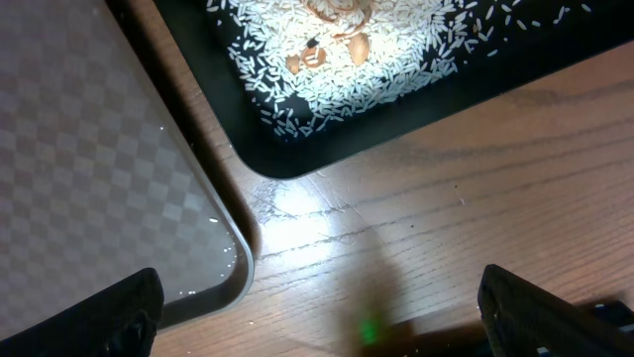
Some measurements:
Question: I want to point straight at the black tray at pixel (540,51). In my camera view, up or down?
Answer: Up

Question: lateral delta fingertips to the black tray at pixel (540,51)
Answer: Right 0.123 meters

Question: Would a 0.2 meters advance of the TCP along its approach vector fall short of the black tray at pixel (540,51)? True or false?
Answer: False

